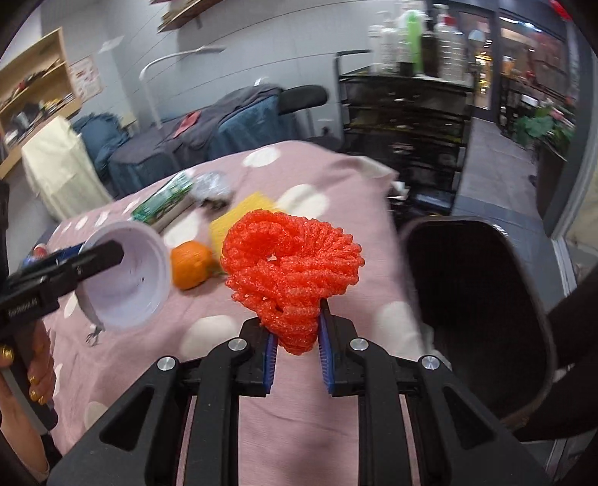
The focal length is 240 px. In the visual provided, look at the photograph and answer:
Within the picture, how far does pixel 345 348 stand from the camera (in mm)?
76

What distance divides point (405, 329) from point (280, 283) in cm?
13.7

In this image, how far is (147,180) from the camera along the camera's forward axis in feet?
3.880

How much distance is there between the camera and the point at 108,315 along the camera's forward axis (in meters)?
0.131

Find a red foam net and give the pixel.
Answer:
(294, 263)

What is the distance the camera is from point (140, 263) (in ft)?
0.506

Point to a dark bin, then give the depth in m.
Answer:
(480,301), 0.324 m

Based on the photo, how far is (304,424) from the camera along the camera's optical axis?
12.2 cm

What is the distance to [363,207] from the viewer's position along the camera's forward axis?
27.5cm

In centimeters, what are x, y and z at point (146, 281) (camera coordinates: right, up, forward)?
(-12.1, -3.0, 15.6)

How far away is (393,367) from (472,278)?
406 millimetres

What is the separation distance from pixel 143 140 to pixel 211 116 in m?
0.995

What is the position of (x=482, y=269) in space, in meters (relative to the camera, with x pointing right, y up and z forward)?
(0.321, -0.046, 0.318)

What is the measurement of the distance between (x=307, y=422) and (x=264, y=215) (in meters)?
0.135

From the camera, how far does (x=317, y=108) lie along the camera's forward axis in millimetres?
1220

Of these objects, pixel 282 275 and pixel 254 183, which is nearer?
pixel 282 275

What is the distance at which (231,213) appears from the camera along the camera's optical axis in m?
0.286

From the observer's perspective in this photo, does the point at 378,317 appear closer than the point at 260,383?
No

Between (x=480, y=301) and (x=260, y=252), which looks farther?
(x=480, y=301)
